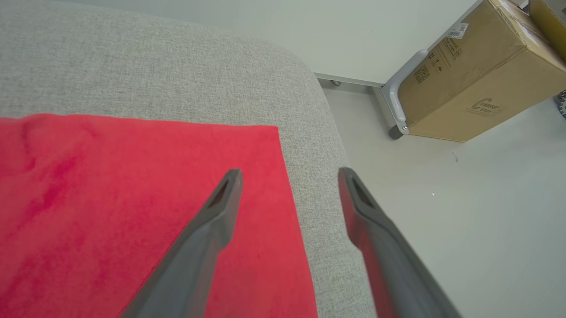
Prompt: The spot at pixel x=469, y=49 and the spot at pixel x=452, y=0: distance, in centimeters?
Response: 22

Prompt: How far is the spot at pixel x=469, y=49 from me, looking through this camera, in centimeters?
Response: 69

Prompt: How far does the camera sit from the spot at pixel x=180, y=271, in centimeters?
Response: 6

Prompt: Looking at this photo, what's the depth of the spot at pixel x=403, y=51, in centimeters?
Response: 70

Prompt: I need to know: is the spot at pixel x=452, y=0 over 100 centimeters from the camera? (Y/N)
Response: N

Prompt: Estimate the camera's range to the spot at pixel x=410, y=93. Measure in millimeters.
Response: 863

